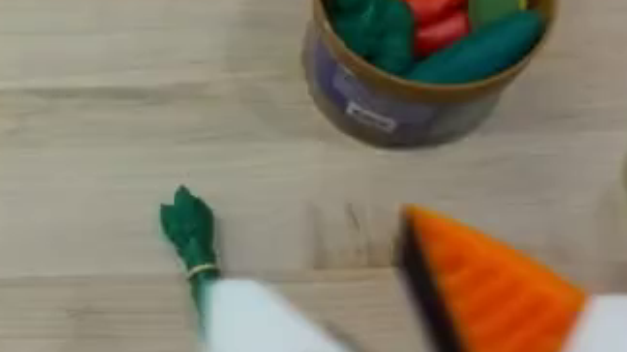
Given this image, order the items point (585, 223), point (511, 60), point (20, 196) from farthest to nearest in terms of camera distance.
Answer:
1. point (585, 223)
2. point (20, 196)
3. point (511, 60)

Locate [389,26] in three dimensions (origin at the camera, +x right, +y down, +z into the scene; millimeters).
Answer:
(44, -89, 433)

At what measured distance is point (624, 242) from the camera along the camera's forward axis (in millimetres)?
479

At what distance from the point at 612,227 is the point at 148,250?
0.299 meters

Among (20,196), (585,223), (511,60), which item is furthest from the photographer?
(585,223)

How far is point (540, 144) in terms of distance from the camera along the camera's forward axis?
0.501 meters

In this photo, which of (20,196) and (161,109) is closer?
(20,196)

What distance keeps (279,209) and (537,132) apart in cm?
18.3

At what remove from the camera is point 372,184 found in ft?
1.565

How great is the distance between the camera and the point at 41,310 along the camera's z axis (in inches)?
16.65

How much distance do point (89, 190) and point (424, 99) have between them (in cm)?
22.2

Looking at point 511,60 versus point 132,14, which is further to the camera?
point 132,14

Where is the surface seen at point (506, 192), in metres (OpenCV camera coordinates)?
(0.124, 0.011, 0.485)

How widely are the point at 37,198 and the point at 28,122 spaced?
57mm

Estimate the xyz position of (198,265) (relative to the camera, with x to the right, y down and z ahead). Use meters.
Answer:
(-0.071, 0.055, 0.424)

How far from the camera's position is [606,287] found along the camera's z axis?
18.36 inches

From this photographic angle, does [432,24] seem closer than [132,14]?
Yes

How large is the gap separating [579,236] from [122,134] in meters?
0.306

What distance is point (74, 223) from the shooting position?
44.6cm

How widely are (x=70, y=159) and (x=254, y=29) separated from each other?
0.162 meters

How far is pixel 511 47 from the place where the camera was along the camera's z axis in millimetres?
413

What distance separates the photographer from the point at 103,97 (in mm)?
483

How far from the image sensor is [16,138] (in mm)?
464
